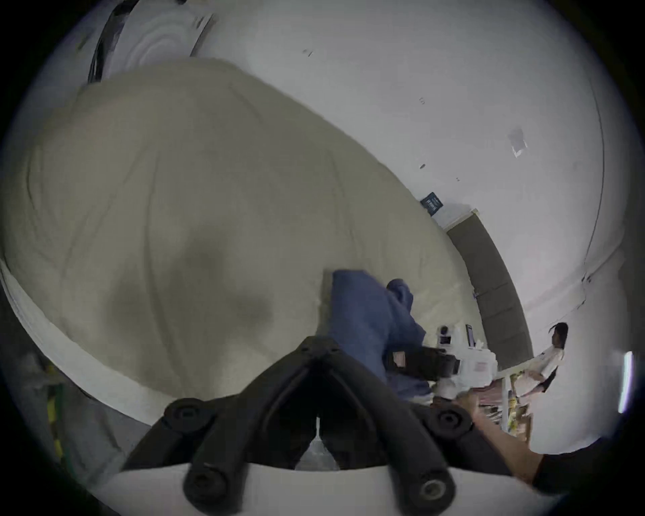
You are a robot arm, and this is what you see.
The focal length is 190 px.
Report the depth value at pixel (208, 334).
Roughly 141 millimeters from the viewpoint.
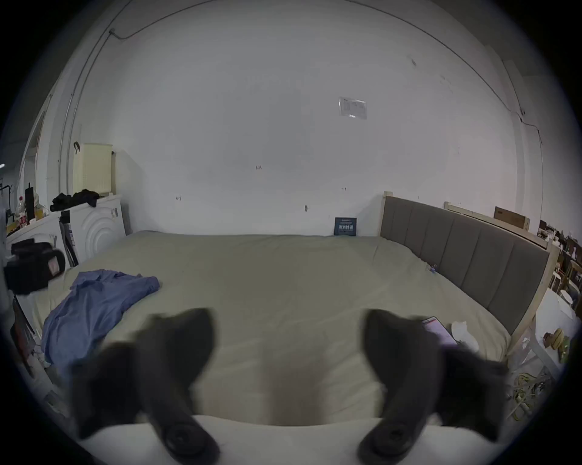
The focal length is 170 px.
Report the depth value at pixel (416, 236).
Roughly 787 millimeters from the viewpoint.
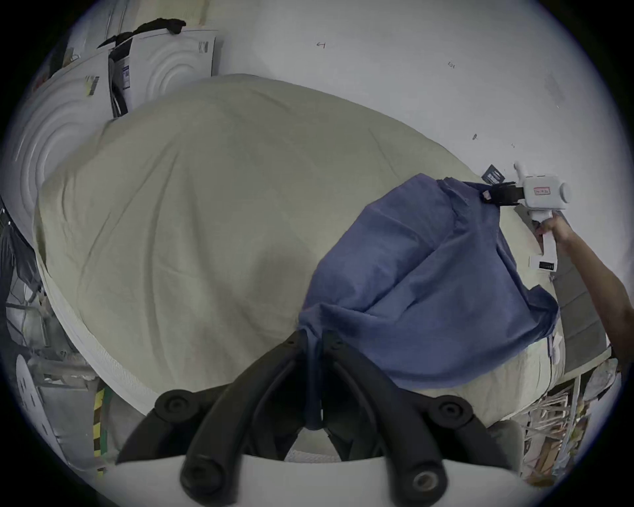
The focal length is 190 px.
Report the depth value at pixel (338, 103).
Roughly 598 millimeters from the viewpoint.
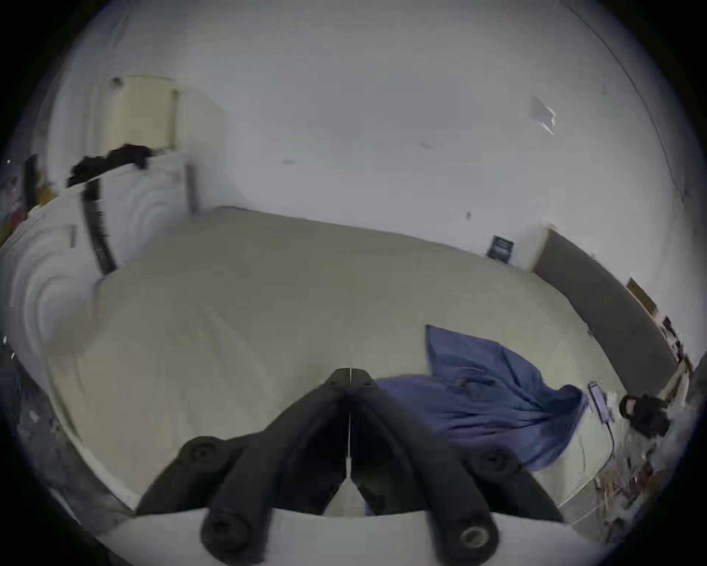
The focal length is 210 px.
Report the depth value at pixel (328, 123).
Roughly 788 millimeters from the viewpoint.
